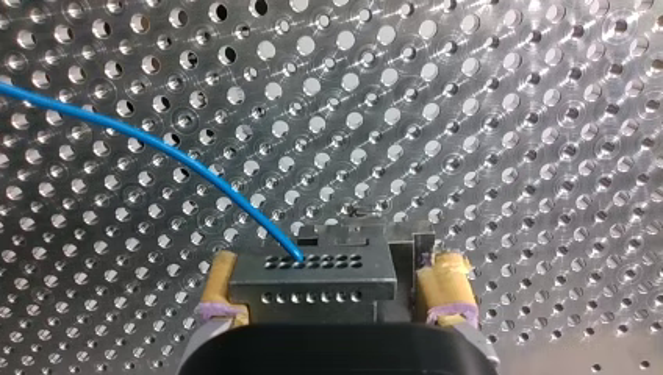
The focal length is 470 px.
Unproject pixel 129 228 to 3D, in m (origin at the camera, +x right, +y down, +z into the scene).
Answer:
(-0.121, 0.017, 0.280)

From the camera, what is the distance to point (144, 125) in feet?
0.836

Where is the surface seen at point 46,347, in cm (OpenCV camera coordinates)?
(-19.3, 9.9, 31.7)

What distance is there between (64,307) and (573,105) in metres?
0.323

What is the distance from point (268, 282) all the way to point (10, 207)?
229mm

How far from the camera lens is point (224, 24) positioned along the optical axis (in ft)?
0.764

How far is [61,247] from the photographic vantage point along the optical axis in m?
0.286

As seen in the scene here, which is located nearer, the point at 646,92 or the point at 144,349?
the point at 646,92

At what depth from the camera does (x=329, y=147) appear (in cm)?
25.5

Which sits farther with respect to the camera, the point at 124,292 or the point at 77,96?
the point at 124,292

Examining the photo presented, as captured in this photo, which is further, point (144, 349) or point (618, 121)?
point (144, 349)

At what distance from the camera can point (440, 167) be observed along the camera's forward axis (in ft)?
0.843

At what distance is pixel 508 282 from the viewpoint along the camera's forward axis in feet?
0.928

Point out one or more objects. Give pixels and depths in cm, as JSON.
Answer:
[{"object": "grey block connector", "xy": [313, 271], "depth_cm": 13.1}]

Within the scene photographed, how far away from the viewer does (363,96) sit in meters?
0.244

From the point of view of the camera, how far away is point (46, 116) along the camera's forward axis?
0.255 m

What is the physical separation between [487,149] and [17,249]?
0.283m

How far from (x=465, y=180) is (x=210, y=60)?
0.149 metres
